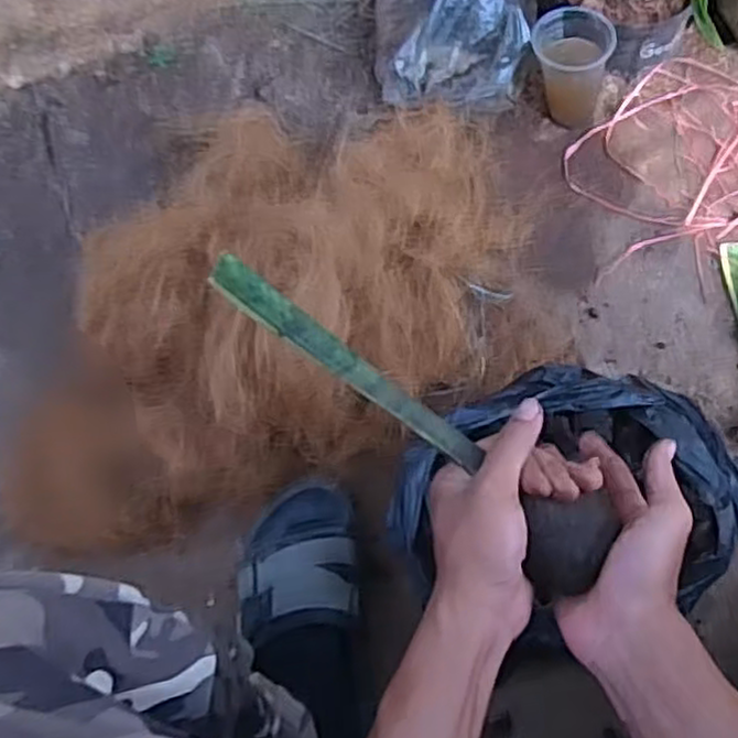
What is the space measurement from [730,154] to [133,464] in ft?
2.28

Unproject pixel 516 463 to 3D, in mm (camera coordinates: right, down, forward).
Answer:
(82, 51, 433)

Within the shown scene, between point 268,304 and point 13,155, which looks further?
point 13,155

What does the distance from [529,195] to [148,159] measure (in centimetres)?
43.3

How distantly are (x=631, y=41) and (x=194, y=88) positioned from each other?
516 mm

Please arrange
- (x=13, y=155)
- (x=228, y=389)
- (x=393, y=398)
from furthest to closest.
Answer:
(x=13, y=155), (x=228, y=389), (x=393, y=398)

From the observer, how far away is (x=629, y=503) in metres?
0.47

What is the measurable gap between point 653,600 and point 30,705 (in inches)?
10.74

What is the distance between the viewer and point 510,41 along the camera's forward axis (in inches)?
35.03

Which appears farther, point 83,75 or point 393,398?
point 83,75

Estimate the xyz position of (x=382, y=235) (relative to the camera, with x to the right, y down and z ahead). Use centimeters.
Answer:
(1.9, -13.1, 79.3)

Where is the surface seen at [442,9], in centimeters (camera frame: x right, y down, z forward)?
(8.6, -40.5, 89.2)

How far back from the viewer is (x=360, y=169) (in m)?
0.80

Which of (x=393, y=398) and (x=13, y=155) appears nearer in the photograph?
(x=393, y=398)

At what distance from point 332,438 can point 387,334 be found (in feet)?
0.37

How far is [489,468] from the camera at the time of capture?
43.4 centimetres

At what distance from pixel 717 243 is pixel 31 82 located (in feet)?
2.71

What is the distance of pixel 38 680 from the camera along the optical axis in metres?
0.36

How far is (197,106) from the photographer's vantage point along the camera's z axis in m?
1.01

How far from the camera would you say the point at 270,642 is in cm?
72.4

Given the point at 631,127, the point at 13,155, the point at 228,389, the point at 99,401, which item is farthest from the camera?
the point at 13,155

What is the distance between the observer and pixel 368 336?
2.554 feet

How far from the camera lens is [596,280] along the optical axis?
84.8 cm
